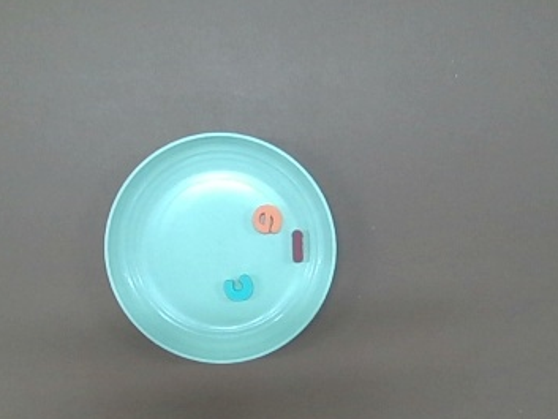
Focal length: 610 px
(1) Camera distance of the spot at (498, 304)?
Solution: About 55.9 centimeters
(2) What is the distance between the camera and the spot at (430, 375)?
Solution: About 55.7 centimeters
(3) I need to know if the spot at (174, 323) is closer than 100 centimeters to the camera. Yes or no?
Solution: Yes
